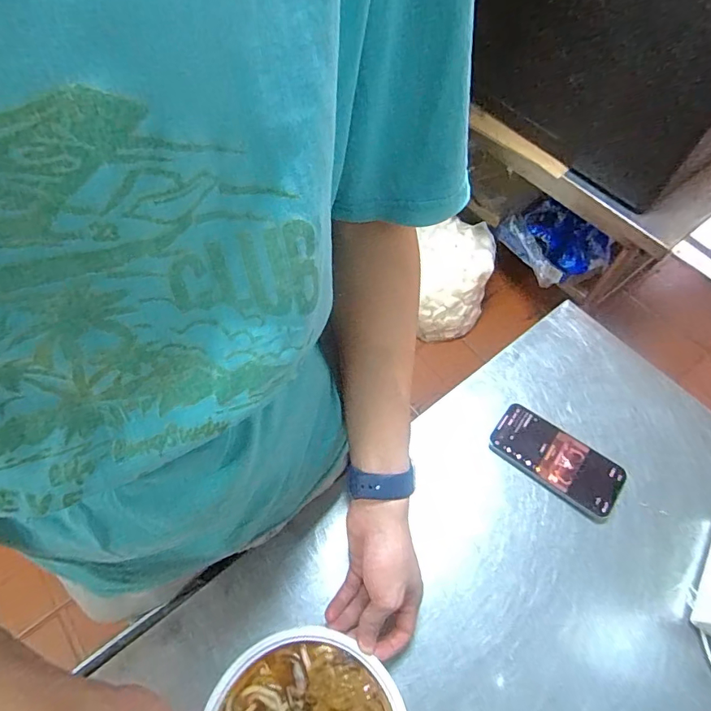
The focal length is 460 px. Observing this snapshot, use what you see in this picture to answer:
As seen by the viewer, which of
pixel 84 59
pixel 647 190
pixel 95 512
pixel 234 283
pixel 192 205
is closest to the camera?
pixel 84 59

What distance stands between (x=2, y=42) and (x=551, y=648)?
578 millimetres

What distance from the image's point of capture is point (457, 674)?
44.5 centimetres

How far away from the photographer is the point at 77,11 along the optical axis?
4.70 inches

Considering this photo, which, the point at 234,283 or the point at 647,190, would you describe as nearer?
the point at 234,283

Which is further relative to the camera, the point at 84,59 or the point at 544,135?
the point at 544,135

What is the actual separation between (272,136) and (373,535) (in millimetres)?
320

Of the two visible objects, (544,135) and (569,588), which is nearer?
(569,588)

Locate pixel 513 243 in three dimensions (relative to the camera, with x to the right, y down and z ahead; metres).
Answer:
(0.515, -0.366, 1.504)

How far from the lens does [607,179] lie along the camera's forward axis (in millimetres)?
1098

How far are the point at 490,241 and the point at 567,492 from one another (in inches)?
42.68

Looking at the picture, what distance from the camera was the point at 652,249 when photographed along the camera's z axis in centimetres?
115.3

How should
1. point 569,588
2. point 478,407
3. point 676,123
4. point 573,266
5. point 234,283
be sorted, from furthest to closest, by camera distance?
point 573,266, point 676,123, point 478,407, point 569,588, point 234,283

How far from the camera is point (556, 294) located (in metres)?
1.498

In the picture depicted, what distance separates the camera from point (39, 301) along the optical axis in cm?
17.1

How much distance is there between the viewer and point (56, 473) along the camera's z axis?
220 mm

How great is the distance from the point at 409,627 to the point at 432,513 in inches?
4.80

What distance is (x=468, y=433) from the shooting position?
0.561 meters

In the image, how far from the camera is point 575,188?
120.5 cm

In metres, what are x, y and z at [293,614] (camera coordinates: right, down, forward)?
(-0.061, 0.257, 0.460)

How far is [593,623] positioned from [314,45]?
1.804 feet

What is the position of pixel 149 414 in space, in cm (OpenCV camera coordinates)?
(-10.3, 2.9, 22.9)

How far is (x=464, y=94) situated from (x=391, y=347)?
7.00 inches
